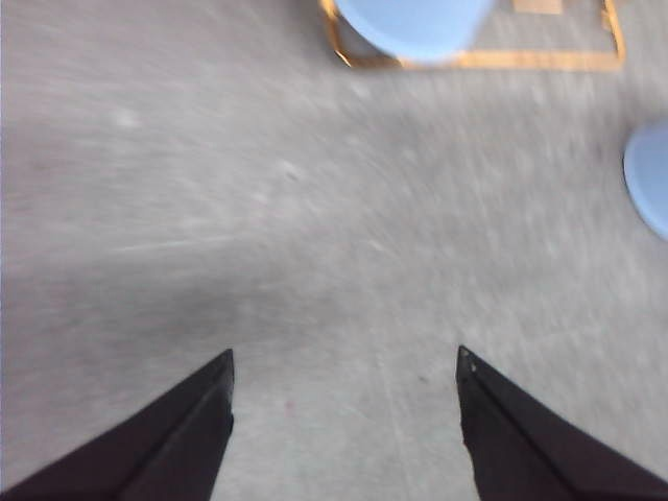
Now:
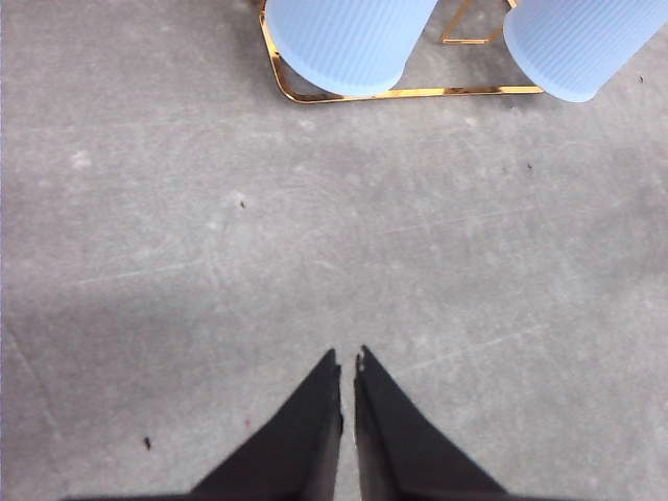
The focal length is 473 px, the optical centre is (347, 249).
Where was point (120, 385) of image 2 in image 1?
[161, 359]
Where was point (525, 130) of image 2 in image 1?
[597, 109]
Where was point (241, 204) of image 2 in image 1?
[290, 175]
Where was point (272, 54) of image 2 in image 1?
[331, 14]
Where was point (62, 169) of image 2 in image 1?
[107, 128]
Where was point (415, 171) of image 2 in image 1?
[476, 148]
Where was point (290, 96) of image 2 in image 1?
[344, 58]
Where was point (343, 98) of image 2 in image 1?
[401, 63]
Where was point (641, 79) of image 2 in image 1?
out of view
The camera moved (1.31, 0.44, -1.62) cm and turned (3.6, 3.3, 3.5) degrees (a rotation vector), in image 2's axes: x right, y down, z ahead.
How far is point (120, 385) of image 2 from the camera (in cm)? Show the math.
Match in image 1: (161, 359)
Lens distortion: small
Without the rotation = (161, 359) rotated by (-3.6, -3.3, -3.5) degrees = (133, 407)
Shift in y = 407 − 385 = 22 px
Pixels from centre = 407 − 249 = 158 px
Depth = (focal length × move down − pixels from centre × move ahead) / shift = (473 × 0.44 − 158 × (-1.62)) / 22 = (208.12 − (-255.96)) / 22 = 464.08 / 22 = 21.1 cm
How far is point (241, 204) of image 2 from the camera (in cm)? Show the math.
Match in image 1: (290, 175)
Lens distortion: small
Without the rotation = (290, 175) rotated by (-3.6, -3.3, -3.5) degrees = (259, 209)
Shift in x = 259 − 241 = 18 px
Pixels from centre = 259 − 347 = -88 px
Depth = (focal length × move right − pixels from centre × move ahead) / shift = (473 × 1.31 − (-88) × (-1.62)) / 18 = (619.63 − 142.56) / 18 = 477.07 / 18 = 26.5 cm
